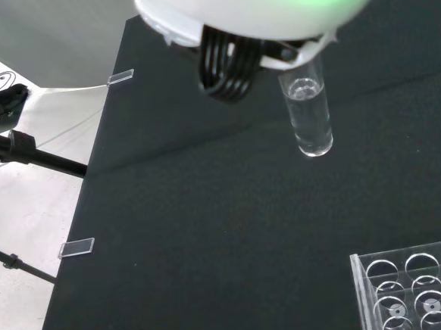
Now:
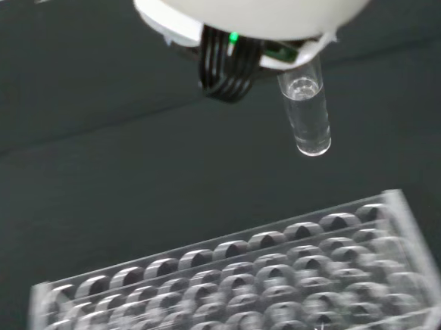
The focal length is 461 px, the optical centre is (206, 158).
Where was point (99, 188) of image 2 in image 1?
[361, 164]
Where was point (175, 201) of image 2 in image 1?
out of view
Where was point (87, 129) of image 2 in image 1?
[335, 103]
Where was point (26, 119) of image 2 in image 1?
[266, 96]
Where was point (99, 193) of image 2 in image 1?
[362, 169]
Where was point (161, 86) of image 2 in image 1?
[418, 53]
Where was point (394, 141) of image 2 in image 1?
out of view
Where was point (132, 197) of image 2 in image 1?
[404, 175]
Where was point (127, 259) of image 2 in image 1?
[412, 240]
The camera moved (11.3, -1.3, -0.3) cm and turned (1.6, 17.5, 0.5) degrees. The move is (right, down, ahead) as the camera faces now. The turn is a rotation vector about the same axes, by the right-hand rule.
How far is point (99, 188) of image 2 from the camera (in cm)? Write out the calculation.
Match in image 1: (361, 164)
Lens distortion: small
With the camera's turn undone = (361, 164) rotated by (-1.6, -17.5, -0.5) degrees = (215, 176)
Parallax in x = 215 - 99 = 116 px
Pixels from centre = 215 - 206 = 9 px
Depth = (focal length * move right - pixels from centre * move ahead) / parallax = (461 * 11.3 - 9 * (-0.3)) / 116 = (5209.3 - (-2.7)) / 116 = 5212 / 116 = 44.9 cm
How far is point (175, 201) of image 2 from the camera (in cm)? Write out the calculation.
Match in image 1: out of view, so can't triangulate
Depth ~ 43.0 cm
